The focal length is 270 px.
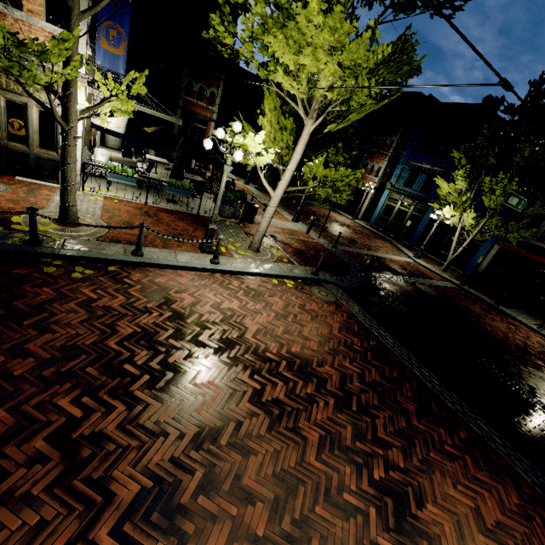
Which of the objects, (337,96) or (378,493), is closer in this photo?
(378,493)

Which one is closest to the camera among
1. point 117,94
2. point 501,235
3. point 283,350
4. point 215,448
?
point 215,448

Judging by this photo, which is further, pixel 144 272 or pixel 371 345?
pixel 371 345

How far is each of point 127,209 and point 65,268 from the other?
14.3 feet

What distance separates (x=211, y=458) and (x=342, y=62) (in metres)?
7.40

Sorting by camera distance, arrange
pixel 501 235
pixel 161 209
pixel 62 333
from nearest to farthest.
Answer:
pixel 62 333, pixel 161 209, pixel 501 235

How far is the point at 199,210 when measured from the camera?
1199cm

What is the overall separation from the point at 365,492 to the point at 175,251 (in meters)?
6.70

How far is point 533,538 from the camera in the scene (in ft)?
12.6

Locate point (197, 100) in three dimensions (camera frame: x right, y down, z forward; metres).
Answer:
(-6.48, -14.92, 23.69)

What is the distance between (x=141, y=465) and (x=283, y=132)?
28.6 feet

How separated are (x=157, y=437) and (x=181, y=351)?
152 centimetres

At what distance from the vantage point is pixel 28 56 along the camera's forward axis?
7.32 m

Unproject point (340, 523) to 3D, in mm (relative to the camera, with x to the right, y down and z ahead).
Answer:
(797, 2953, 3209)

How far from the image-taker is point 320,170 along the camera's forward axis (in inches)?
386

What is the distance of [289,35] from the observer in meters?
5.75

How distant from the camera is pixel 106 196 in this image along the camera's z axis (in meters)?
9.77

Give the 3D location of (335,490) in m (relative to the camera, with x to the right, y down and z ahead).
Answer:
(0.81, 2.82, 3.53)

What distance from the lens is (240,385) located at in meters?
4.50

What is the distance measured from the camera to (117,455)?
3078 mm

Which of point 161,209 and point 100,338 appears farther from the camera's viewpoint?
point 161,209

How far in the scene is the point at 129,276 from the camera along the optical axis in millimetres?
6184

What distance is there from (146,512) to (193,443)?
0.81 metres
